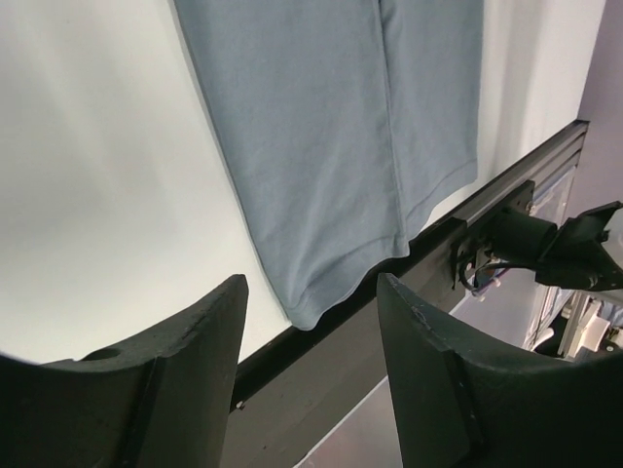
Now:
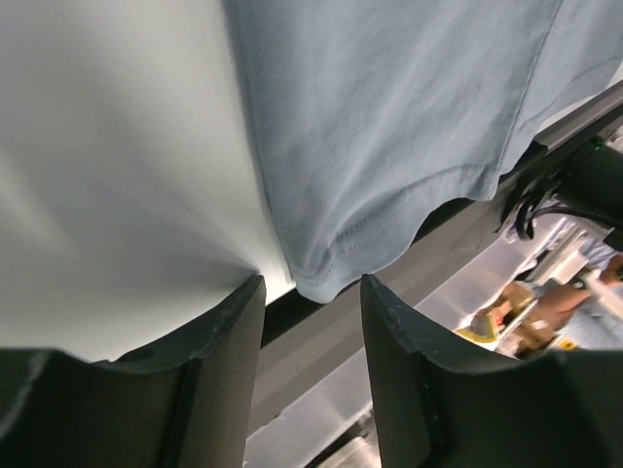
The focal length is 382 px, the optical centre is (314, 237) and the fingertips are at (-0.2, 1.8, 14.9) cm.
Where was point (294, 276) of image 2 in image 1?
[287, 313]
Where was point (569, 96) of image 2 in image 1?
[449, 187]
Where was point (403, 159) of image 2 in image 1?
[333, 237]
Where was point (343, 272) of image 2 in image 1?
[315, 307]
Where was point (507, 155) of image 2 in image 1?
[409, 227]
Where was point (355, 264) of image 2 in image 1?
[321, 301]
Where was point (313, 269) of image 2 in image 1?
[295, 303]
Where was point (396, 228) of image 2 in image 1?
[343, 277]
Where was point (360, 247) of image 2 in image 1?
[322, 290]
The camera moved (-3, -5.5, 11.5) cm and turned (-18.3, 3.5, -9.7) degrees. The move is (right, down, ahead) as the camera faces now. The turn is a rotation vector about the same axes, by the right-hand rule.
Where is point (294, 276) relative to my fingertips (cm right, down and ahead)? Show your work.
In image 1: (287, 313)
Lens distortion: small
With the camera's turn undone = (287, 313) rotated by (18.3, -3.5, 9.7) degrees = (262, 183)
Disparity in y = 183 - 276 = -93 px
Pixels from centre = 183 - 237 = -54 px
Depth = (focal length * move down - pixels from centre * move ahead) / disparity = (382 * (-5.5) - (-54) * 11.5) / (-93) = (-2101 - (-621)) / (-93) = -1480 / (-93) = 15.9 cm
Right of the camera = (x - centre x) * depth / focal length = (294 - 314) * 15.9 / 382 = -0.8 cm
Down from the camera = (y - centre y) * depth / focal length = (276 - 237) * 15.9 / 382 = 1.6 cm
From the fingertips = (right, down, depth) - fingertips = (-0.8, 1.6, 15.9) - (-0.2, 1.8, 14.9) = (-0.6, -0.2, 1.0) cm
Between the fingers? maybe
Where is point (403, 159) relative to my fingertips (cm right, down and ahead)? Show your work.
In image 1: (333, 237)
Lens distortion: small
With the camera's turn undone = (333, 237) rotated by (18.3, -3.5, 9.7) degrees = (320, 113)
Disparity in x = 320 - 403 = -83 px
Pixels from centre = 320 - 314 = 6 px
Depth = (focal length * move right - pixels from centre * move ahead) / disparity = (382 * (-3) - 6 * 11.5) / (-83) = (-1146 - 69) / (-83) = -1215 / (-83) = 14.6 cm
Right of the camera = (x - centre x) * depth / focal length = (403 - 314) * 14.6 / 382 = 3.4 cm
Down from the camera = (y - centre y) * depth / focal length = (159 - 237) * 14.6 / 382 = -3.0 cm
From the fingertips = (right, down, depth) - fingertips = (3.4, -3.0, 14.6) - (-0.2, 1.8, 14.9) = (3.6, -4.8, -0.3) cm
Between the fingers? no
